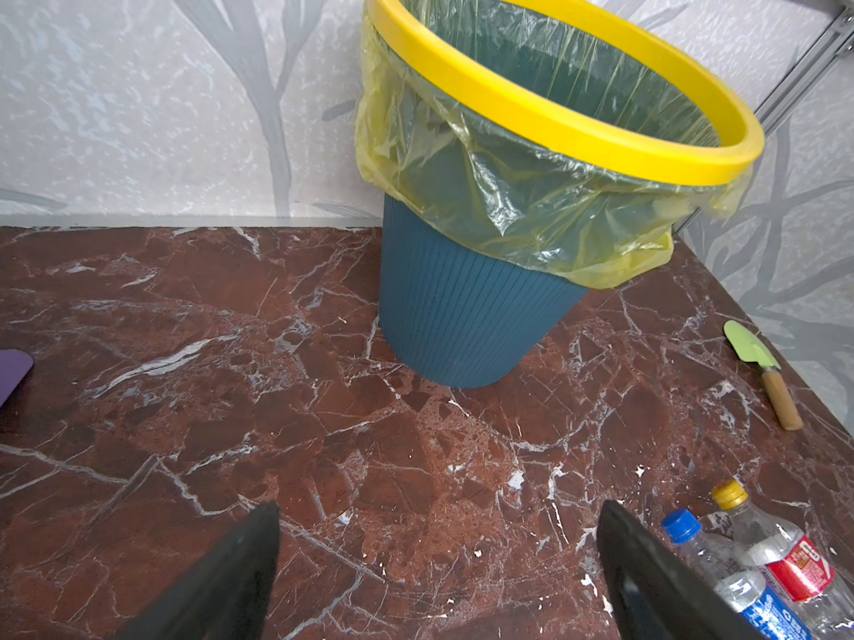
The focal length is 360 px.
Operator: Could you work out how far sideways the hand must move to line up with the bin at (x=538, y=116)?
1: 0.048 m to the right 2: 0.048 m to the left
Robot: 1
Operator: According to the camera on the gripper, do we move up or down to point at the bin at (x=538, y=116)?
1: up 2: down
Robot: 1
Operator: How much further along its pointing direction must the tool tip go to reach the level of the bin at (x=538, y=116)?
1: 0.122 m 2: 0.234 m
Robot: 1
